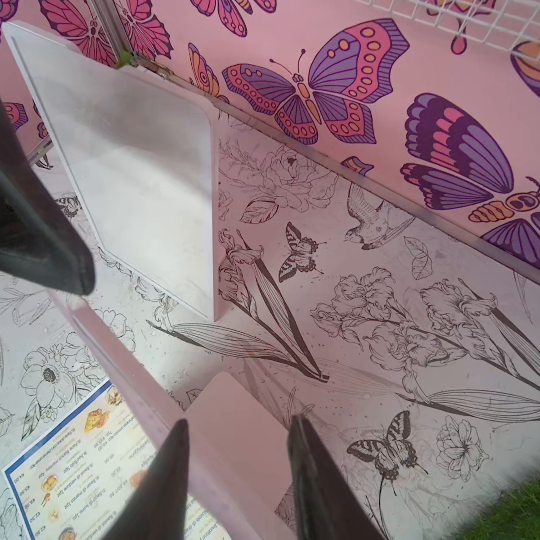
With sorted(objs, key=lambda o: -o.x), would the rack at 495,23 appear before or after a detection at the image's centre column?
before
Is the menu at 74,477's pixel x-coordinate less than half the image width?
yes
